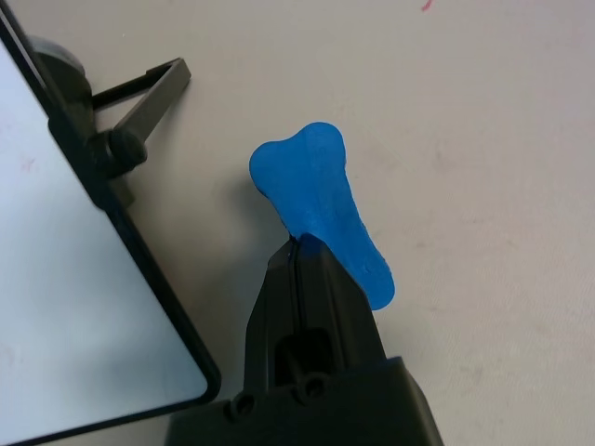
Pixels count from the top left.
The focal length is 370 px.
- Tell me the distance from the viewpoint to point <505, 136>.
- Approximately 0.17 m
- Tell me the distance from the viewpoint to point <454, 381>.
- Approximately 0.16 m
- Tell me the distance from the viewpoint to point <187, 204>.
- Approximately 0.18 m
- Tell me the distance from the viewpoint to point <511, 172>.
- Approximately 0.17 m
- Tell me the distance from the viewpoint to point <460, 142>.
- Approximately 0.17 m
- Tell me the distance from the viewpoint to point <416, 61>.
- Approximately 0.18 m
